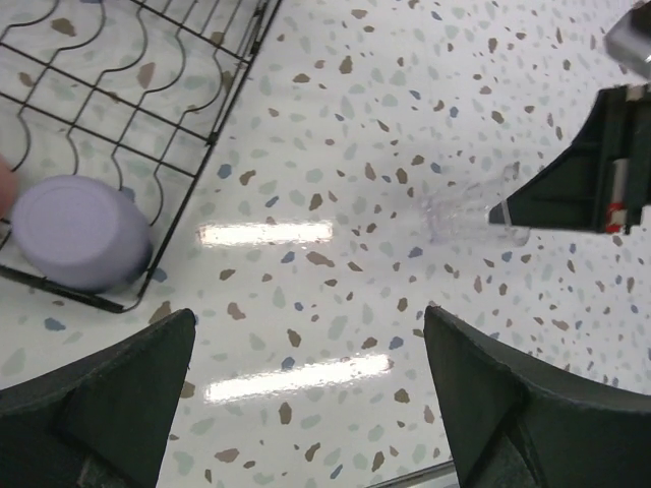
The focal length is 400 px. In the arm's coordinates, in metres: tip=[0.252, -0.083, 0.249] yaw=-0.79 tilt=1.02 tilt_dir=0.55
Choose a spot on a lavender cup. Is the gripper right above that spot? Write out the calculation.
Lavender cup: pixel (77, 229)
Spot straight below the gripper: (232, 305)
Gap right in the picture ≈ -0.101 m
Gap up in the picture ≈ 0.043 m
Picture right, in the arm's axes = (cos(yaw), sin(yaw)) = (cos(-0.79), sin(-0.79)) = (0.704, -0.710)
Picture up, in the arm's axes = (-sin(yaw), cos(yaw)) = (0.710, 0.704)
Move = gap right × picture right + gap up × picture up = -0.101 × (0.704, -0.710) + 0.043 × (0.710, 0.704) = (-0.041, 0.102) m
Goal = tip + move = (0.252, -0.083) + (-0.041, 0.102) = (0.211, 0.019) m
Distance to move = √((-0.041)² + 0.102²) = 0.110 m
Lined up (within 0.02 m)? 0.110 ≥ 0.02, so no
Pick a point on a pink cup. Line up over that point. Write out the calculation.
Pink cup: pixel (7, 178)
Spot straight below the gripper: (232, 305)
Gap right in the picture ≈ -0.171 m
Gap up in the picture ≈ 0.093 m
Picture right, in the arm's axes = (cos(yaw), sin(yaw)) = (cos(-0.79), sin(-0.79)) = (0.704, -0.710)
Picture up, in the arm's axes = (-sin(yaw), cos(yaw)) = (0.710, 0.704)
Move = gap right × picture right + gap up × picture up = -0.171 × (0.704, -0.710) + 0.093 × (0.710, 0.704) = (-0.054, 0.187) m
Goal = tip + move = (0.252, -0.083) + (-0.054, 0.187) = (0.198, 0.104) m
Distance to move = √((-0.054)² + 0.187²) = 0.195 m
Lined up before moving (within 0.02 m)? 0.195 ≥ 0.02, so no
